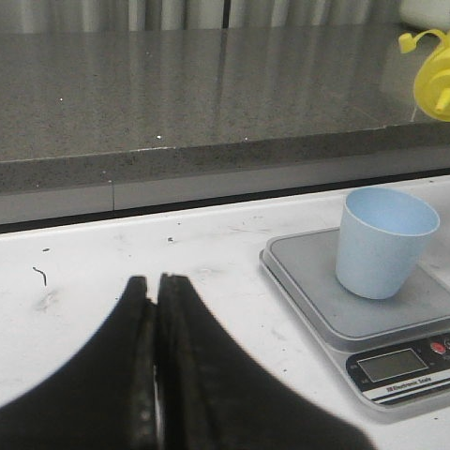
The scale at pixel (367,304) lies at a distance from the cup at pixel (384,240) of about 8 cm.
